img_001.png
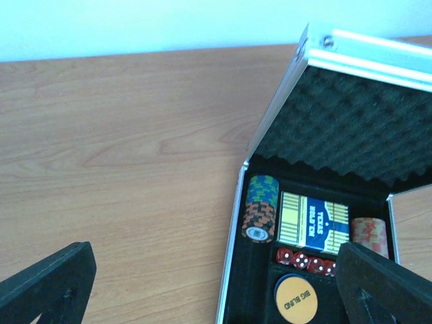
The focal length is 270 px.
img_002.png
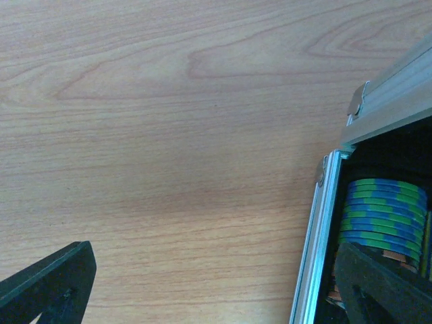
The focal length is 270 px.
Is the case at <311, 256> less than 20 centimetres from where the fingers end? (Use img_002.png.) yes
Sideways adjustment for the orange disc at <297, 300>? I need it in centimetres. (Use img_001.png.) Maybe 9.5 centimetres right.
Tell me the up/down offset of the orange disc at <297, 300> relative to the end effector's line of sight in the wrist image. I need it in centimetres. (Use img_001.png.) 19.9 centimetres down in the tool frame.
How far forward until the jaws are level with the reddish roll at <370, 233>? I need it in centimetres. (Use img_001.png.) That'd be 18.1 centimetres.
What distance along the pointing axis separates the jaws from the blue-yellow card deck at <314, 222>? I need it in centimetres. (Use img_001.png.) Looks like 19.9 centimetres.
